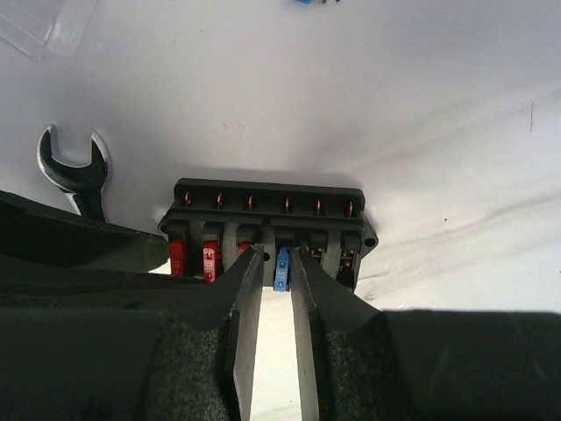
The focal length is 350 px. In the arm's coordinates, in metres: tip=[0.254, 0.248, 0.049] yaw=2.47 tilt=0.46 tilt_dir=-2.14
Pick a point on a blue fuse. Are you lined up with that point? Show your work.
Blue fuse: at (283, 259)
Spot straight below the gripper: (271, 244)
Error right in the picture ≈ 0.006 m
Error up in the picture ≈ -0.007 m
Picture right, in the arm's axes = (cos(yaw), sin(yaw)) = (cos(2.47), sin(2.47)) = (-0.783, 0.622)
Picture up, in the arm's axes = (-sin(yaw), cos(yaw)) = (-0.622, -0.783)
Move = error right × picture right + error up × picture up = 0.006 × (-0.783, 0.622) + (-0.007) × (-0.622, -0.783) = (0.000, 0.009) m
Goal = tip + move = (0.254, 0.248) + (0.000, 0.009) = (0.254, 0.257) m
Distance to move = √(0.000² + 0.009²) = 0.009 m
Lined up (within 0.02 m)? 0.009 < 0.02, so yes
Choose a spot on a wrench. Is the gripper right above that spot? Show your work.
Wrench: at (81, 183)
Spot straight below the gripper: (271, 244)
Error right in the picture ≈ -0.097 m
Error up in the picture ≈ 0.021 m
Picture right, in the arm's axes = (cos(yaw), sin(yaw)) = (cos(2.47), sin(2.47)) = (-0.783, 0.622)
Picture up, in the arm's axes = (-sin(yaw), cos(yaw)) = (-0.622, -0.783)
Move = error right × picture right + error up × picture up = -0.097 × (-0.783, 0.622) + 0.021 × (-0.622, -0.783) = (0.063, -0.077) m
Goal = tip + move = (0.254, 0.248) + (0.063, -0.077) = (0.317, 0.171) m
Distance to move = √(0.063² + (-0.077)²) = 0.099 m
Lined up (within 0.02 m)? 0.099 ≥ 0.02, so no
